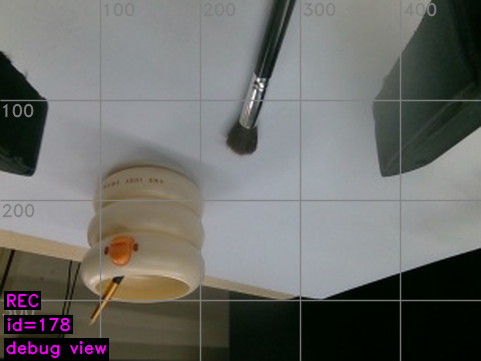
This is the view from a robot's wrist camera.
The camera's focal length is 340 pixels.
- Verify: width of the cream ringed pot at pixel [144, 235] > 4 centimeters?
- Yes
